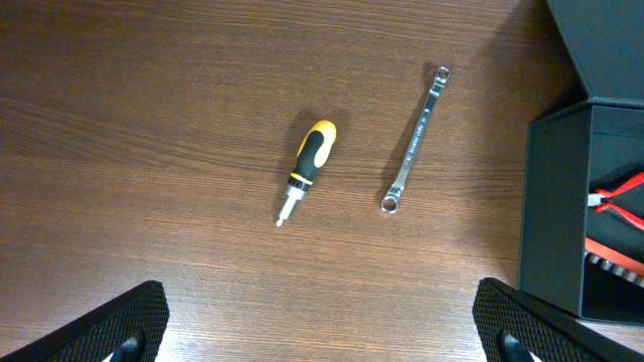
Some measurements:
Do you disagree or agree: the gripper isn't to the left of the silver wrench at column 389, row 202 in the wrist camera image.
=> disagree
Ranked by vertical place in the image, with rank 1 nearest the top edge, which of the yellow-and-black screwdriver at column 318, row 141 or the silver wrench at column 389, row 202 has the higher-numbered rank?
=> the silver wrench
